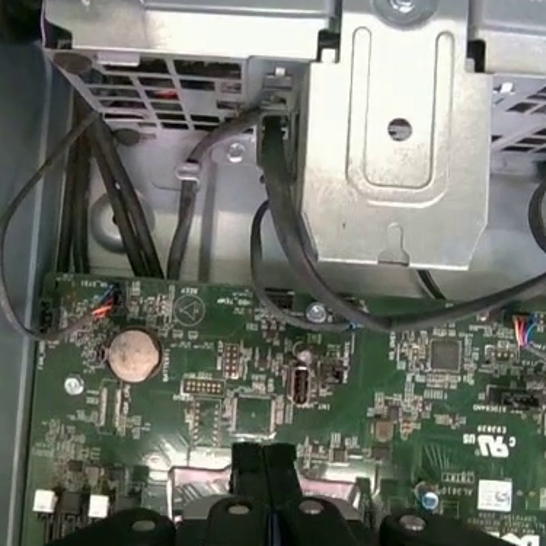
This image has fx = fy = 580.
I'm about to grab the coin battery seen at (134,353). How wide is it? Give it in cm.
around 2.2 cm

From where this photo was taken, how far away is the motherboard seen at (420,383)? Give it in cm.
around 22.7 cm

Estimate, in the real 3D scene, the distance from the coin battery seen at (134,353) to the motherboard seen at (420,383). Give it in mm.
around 113 mm

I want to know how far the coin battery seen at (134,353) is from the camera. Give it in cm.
around 22.4 cm

